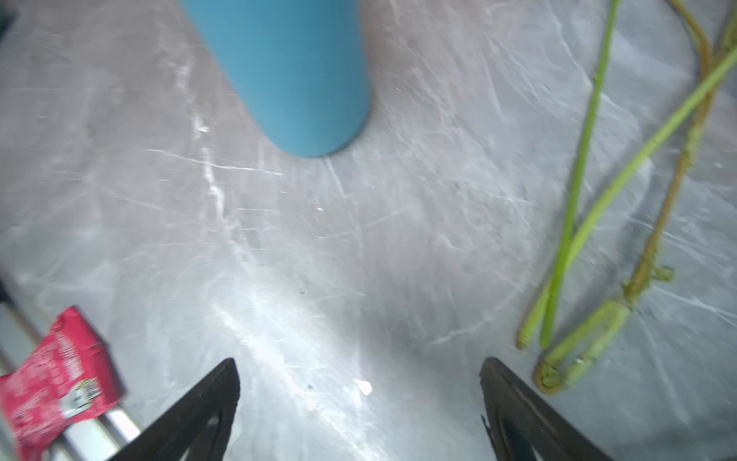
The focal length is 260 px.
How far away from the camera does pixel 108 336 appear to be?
0.690 ft

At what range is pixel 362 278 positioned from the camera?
0.200 metres

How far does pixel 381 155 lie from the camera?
220 millimetres

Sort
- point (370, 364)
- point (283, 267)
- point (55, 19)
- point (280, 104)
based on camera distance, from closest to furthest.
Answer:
point (280, 104), point (370, 364), point (283, 267), point (55, 19)

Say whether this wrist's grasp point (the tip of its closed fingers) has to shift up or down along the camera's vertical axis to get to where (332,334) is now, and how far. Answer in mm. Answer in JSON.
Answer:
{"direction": "down", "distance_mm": 28}

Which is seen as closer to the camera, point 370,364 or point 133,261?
point 370,364

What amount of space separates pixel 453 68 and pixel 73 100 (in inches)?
15.03

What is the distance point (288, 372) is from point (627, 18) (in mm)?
394

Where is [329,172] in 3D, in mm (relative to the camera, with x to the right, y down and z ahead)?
(-26, -40, 221)

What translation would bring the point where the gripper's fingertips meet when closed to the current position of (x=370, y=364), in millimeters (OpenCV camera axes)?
(9, 46, 92)

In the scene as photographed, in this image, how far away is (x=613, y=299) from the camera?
16.8 cm

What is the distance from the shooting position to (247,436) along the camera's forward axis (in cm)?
18.5

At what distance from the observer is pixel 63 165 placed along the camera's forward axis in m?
0.251

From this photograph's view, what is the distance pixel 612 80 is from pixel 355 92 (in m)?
0.217

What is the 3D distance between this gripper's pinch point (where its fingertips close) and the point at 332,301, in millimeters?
106

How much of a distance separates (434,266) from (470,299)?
0.033 m

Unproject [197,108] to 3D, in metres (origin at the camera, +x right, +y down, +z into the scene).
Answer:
(-0.155, -0.102, 0.249)

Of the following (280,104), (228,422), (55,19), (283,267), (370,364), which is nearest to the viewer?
(228,422)

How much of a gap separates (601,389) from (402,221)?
16.6cm

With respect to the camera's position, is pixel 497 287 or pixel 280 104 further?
pixel 497 287

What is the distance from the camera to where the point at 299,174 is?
0.224 m

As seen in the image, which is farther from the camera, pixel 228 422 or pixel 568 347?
pixel 568 347

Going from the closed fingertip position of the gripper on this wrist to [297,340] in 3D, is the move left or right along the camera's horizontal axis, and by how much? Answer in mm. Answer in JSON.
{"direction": "left", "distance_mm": 46}

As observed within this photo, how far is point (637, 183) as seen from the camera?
0.195 meters

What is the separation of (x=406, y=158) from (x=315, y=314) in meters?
0.139

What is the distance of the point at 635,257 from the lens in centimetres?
18.4

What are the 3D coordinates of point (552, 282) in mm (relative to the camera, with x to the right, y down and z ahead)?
(136, 40, 182)
